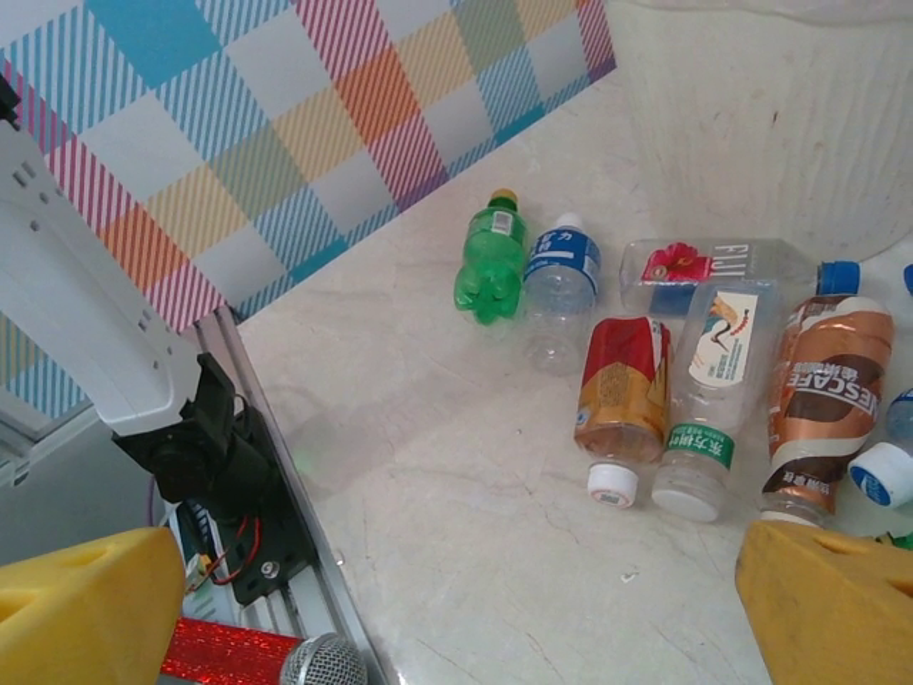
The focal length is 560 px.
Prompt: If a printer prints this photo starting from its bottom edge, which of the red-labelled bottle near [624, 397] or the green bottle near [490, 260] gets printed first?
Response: the red-labelled bottle

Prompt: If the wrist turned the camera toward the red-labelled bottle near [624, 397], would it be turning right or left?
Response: right

